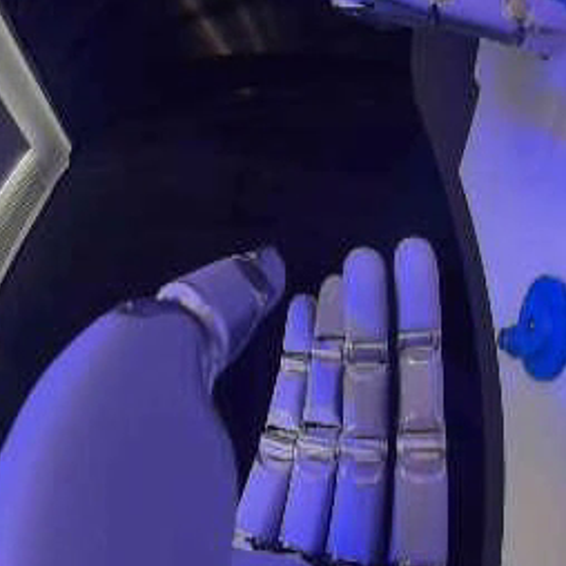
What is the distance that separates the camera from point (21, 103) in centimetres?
117.4

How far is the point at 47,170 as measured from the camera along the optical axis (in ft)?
4.588

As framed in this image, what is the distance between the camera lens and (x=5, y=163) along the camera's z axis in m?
1.193

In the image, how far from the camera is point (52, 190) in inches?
55.60

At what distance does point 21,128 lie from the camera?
1213mm

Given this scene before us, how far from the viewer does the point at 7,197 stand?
3.943ft

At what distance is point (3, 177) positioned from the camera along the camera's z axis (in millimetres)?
1196
